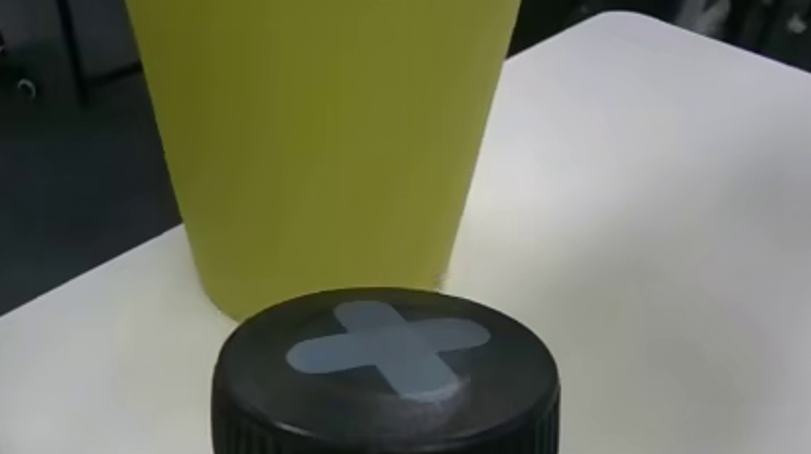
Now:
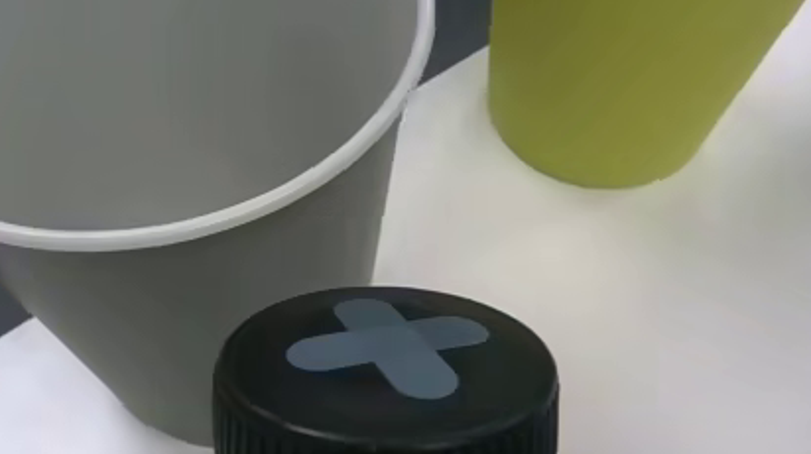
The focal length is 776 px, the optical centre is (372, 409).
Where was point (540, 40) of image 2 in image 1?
[198, 168]
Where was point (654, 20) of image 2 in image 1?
[300, 119]
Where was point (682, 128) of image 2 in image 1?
[394, 260]
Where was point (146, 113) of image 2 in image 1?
out of view
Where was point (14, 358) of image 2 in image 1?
out of view
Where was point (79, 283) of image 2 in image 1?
out of view
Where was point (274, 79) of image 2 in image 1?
out of view
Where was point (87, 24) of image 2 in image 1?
out of view
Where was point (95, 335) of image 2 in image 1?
out of view
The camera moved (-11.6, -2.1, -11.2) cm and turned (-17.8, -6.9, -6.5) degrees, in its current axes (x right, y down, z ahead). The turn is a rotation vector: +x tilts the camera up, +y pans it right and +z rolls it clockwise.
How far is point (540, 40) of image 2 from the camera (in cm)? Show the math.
In image 1: (198, 168)
Lens distortion: small
Without the rotation = (198, 168) rotated by (17.8, 6.9, 6.5) degrees = (321, -144)
Disparity in x = 321 - 540 = -219 px
Pixels from centre = 321 - 372 = -51 px
Depth = (focal length * move right - pixels from centre * move ahead) / disparity = (776 * (-11.6) - (-51) * (-11.2)) / (-219) = (-9001.6 - 571.2) / (-219) = -9572.8 / (-219) = 43.7 cm
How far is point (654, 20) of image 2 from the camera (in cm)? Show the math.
In image 1: (300, 119)
Lens distortion: small
Without the rotation = (300, 119) rotated by (17.8, 6.9, 6.5) degrees = (445, -205)
Disparity in y = -205 - 20 = -225 px
Pixels from centre = -205 - 409 = -614 px
Depth = (focal length * move down - pixels from centre * move ahead) / disparity = (776 * (-2.1) - (-614) * (-11.2)) / (-225) = (-1629.6 - 6876.8) / (-225) = -8506.4 / (-225) = 37.8 cm
